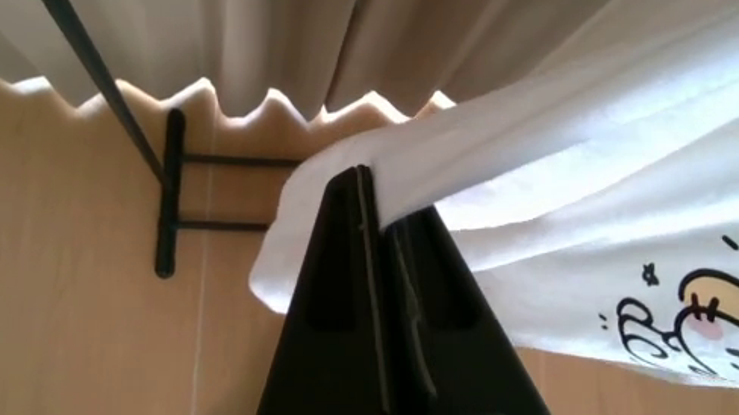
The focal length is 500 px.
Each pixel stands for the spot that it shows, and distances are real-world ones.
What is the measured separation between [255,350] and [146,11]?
746 millimetres

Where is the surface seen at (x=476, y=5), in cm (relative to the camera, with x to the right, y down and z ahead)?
(18.2, -35.0, 85.9)

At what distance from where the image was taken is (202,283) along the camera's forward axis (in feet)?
3.70

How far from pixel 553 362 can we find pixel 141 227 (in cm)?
105.9

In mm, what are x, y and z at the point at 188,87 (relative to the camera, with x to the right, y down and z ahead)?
(-459, -305, 1210)

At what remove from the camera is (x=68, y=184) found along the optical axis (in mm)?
1116

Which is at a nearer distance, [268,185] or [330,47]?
[330,47]

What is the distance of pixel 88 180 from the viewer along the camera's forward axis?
3.697 feet

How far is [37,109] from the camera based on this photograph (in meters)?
1.14

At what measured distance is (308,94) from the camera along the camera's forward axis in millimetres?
1150

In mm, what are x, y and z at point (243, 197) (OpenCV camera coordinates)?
(-312, -24, 1188)

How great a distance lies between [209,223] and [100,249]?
0.26 metres

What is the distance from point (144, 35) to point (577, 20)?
787 mm

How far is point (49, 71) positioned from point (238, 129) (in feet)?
1.42

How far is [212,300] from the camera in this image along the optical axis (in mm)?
1124

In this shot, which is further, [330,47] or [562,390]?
[562,390]

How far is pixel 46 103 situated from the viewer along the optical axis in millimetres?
1147

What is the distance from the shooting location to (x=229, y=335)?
3.655ft

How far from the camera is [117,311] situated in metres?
1.08

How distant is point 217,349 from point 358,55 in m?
0.72
